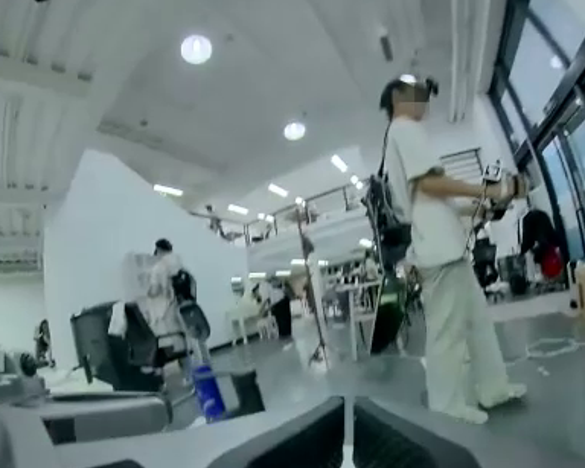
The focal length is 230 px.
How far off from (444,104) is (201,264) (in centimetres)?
677.8

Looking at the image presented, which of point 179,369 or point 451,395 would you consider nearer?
point 451,395

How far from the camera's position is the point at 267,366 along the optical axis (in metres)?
2.502

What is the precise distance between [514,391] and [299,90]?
6309 millimetres

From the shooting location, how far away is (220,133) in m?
6.464

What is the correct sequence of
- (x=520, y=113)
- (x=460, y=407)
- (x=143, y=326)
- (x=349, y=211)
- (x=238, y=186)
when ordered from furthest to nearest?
(x=238, y=186), (x=349, y=211), (x=520, y=113), (x=143, y=326), (x=460, y=407)

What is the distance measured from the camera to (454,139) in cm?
491.6

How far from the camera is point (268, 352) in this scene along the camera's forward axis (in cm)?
321.0

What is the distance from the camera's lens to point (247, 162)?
7718 mm

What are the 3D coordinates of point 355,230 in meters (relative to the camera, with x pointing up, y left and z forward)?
(0.115, -1.735, 6.258)

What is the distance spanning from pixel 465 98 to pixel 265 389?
6.742 metres

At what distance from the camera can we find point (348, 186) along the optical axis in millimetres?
6502

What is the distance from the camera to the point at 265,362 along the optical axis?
2.708m

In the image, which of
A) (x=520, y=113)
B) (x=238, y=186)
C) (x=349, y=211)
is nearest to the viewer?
(x=520, y=113)

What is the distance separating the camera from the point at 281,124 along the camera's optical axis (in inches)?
246.06

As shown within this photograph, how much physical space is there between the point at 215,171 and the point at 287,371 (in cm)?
727.5

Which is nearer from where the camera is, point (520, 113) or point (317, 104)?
point (520, 113)

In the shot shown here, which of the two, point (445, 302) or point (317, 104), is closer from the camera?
point (445, 302)

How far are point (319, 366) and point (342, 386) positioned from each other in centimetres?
63.0

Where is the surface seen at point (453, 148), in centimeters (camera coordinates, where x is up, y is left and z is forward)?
(237.6, -391.0, 492.0)

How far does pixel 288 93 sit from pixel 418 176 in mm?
5554

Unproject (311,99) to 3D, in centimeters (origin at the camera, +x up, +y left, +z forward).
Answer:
(331.7, -34.7, 550.1)

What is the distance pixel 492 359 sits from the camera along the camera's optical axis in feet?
2.222
